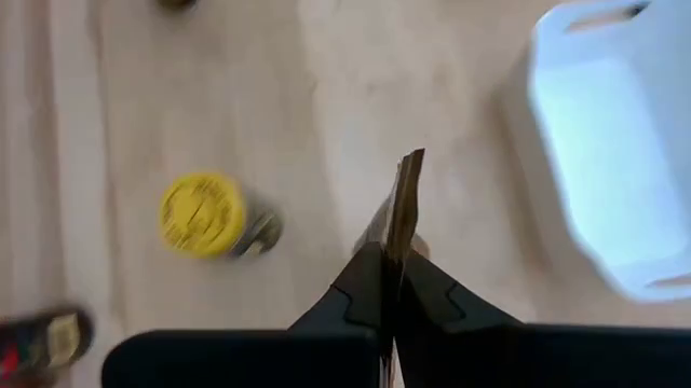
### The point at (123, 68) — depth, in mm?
322 mm

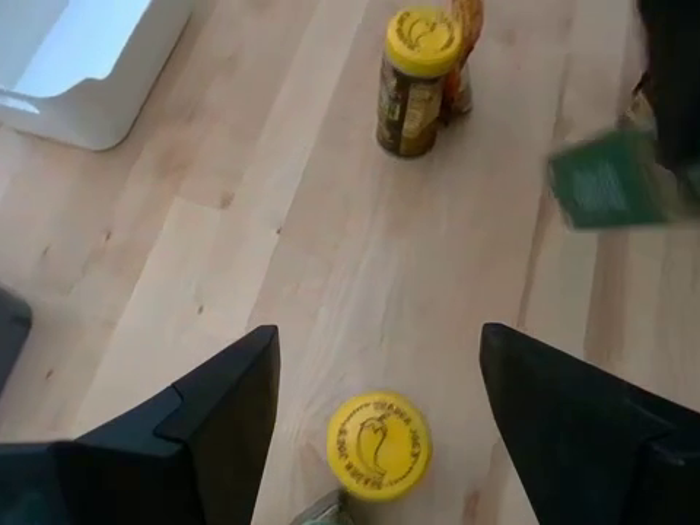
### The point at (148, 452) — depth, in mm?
50 mm

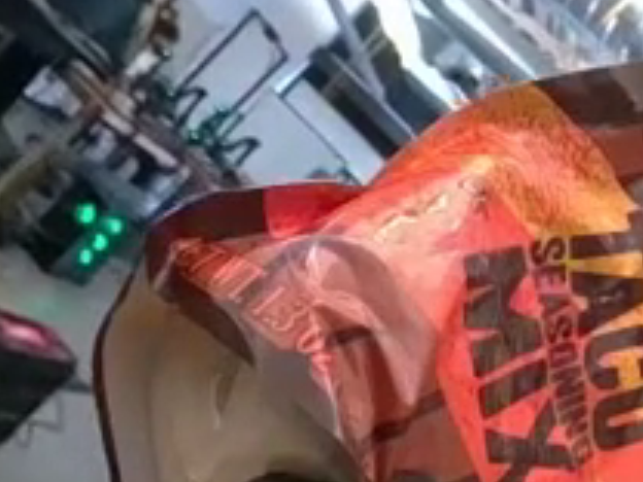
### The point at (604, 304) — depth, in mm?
137 mm

